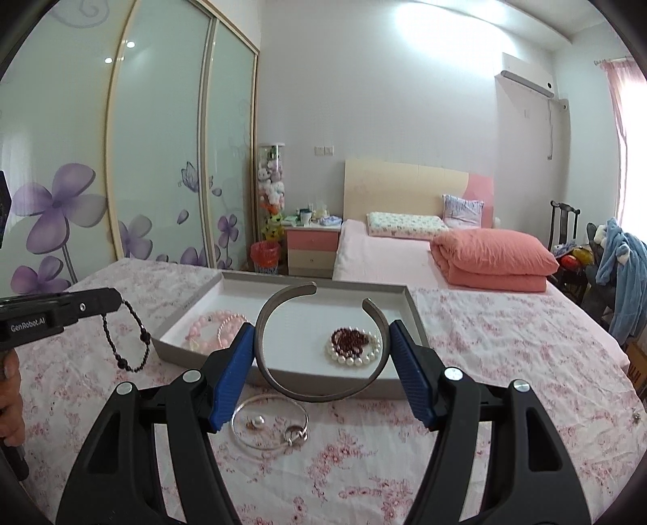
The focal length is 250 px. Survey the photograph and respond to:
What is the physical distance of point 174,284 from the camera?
0.447 metres

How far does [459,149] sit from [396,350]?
2.498 meters

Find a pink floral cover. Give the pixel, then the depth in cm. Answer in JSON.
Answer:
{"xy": [506, 343], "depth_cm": 28.2}

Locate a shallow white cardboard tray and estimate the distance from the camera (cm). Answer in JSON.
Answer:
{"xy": [409, 301], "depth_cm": 36.6}

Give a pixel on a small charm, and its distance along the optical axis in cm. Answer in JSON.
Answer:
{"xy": [257, 421], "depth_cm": 18.6}

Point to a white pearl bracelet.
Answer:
(359, 361)

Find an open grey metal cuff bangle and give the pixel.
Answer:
[320,394]

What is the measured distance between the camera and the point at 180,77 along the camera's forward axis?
1001 millimetres

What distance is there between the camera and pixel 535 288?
0.981 metres

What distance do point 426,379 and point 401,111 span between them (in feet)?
7.984

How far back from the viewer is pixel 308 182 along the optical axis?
2.267 meters

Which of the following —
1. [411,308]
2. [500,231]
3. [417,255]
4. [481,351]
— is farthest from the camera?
[417,255]

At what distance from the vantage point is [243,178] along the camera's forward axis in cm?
207.5

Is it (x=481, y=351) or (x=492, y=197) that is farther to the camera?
(x=492, y=197)

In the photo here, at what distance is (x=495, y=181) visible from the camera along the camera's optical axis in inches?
77.99

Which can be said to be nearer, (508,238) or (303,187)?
(508,238)

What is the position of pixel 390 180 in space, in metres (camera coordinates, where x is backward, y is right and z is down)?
(-2.095, 0.601, -0.733)

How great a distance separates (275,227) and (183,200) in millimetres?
967

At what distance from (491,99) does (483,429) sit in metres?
2.835

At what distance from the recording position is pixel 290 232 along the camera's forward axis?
2093mm

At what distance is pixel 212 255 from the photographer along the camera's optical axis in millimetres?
1675

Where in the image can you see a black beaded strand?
(125, 335)

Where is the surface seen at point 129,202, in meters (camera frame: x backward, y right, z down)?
(-0.896, -0.921, -0.286)
